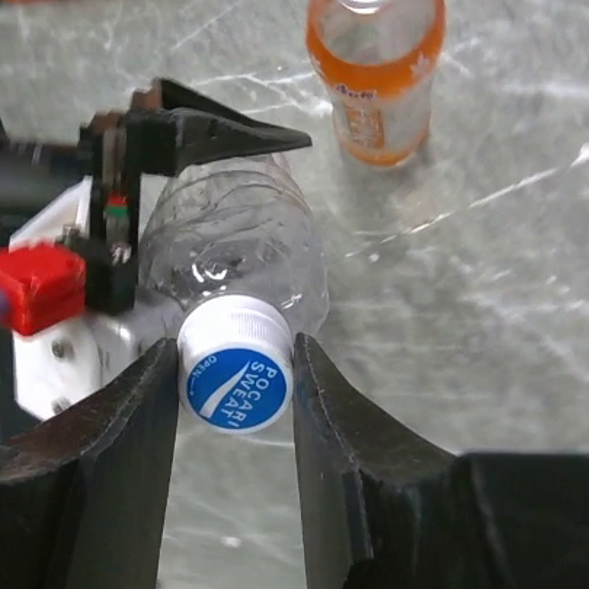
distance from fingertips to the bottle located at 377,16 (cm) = 16
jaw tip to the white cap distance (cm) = 2
